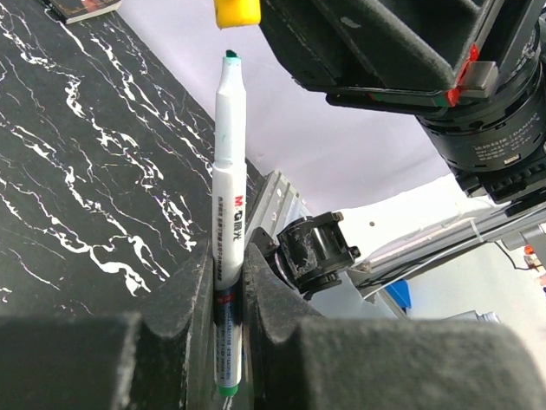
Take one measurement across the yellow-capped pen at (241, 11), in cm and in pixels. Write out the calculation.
Actual size: about 1.0 cm
Edges: (216, 11), (260, 11)
Apparent size = 260 - 216 = 44 px
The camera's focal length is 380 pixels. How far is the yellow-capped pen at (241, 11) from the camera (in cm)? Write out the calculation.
Distance = focal length * actual size / apparent size = 380 * 1.0 / 44 = 8.6 cm
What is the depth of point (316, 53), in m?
0.124
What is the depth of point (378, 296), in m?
0.831
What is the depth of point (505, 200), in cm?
23.5
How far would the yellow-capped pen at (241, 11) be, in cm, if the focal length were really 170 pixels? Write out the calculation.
Distance = focal length * actual size / apparent size = 170 * 1.0 / 44 = 3.9 cm
